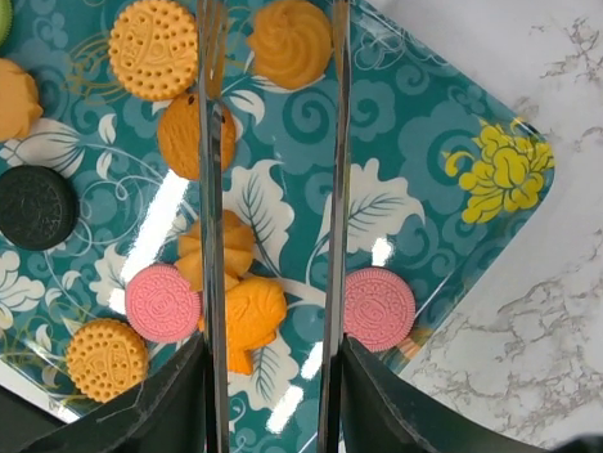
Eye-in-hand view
Query: How wide is the orange flower cookie located at (291, 41) where the fingers would close on it? Give it in cm. Round it.
Result: 4 centimeters
Query: What's the depth of the black cookie located at (34, 205) in this frame? Give it in cm. Round it.
Result: 26 centimeters
Query: What's the camera depth reading for the orange flower cookie located at (291, 41)? Give it in cm. Round it.
Result: 24 centimeters
